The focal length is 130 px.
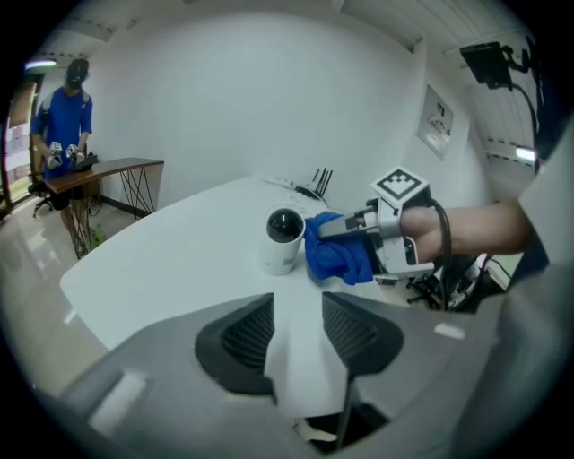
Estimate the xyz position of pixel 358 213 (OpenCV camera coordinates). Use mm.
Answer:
(105, -22, 198)

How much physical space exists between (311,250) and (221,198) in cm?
41.2

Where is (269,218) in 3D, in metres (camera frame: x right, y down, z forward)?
(-0.036, -0.016, 0.221)

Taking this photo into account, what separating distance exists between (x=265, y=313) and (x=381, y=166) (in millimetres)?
1328

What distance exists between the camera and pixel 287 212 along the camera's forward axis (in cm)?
22.2

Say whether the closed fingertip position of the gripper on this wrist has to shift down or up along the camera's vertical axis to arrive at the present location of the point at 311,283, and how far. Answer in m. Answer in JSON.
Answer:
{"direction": "down", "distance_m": 0.051}

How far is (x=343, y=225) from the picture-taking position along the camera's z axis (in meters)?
0.205

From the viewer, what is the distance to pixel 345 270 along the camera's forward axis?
20.2 cm

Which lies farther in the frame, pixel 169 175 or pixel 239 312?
pixel 169 175

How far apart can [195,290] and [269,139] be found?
1097 mm

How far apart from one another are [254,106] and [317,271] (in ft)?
3.997

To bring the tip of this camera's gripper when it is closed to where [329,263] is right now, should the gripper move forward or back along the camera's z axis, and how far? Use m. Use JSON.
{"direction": "forward", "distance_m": 0.092}

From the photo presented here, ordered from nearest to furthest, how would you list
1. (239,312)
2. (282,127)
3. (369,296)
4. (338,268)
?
(239,312) → (338,268) → (369,296) → (282,127)

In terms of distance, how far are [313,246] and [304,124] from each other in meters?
1.048

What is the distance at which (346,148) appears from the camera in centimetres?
93.9

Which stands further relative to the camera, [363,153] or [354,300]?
[363,153]

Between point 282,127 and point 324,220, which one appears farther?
point 282,127

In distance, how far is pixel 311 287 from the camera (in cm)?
23.2

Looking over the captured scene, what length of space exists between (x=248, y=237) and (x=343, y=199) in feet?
3.330

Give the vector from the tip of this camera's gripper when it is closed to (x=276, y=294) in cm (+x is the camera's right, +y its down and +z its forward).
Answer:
(-3.1, 5.2, 9.1)

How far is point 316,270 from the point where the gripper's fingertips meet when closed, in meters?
0.108

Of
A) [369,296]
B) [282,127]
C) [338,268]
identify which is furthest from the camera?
[282,127]

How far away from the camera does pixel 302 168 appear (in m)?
1.031

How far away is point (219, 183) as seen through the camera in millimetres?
1073

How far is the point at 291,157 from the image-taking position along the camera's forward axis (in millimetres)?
993

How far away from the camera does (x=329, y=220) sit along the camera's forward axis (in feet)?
0.810

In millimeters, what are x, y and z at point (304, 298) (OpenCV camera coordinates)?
(22, 116, 208)
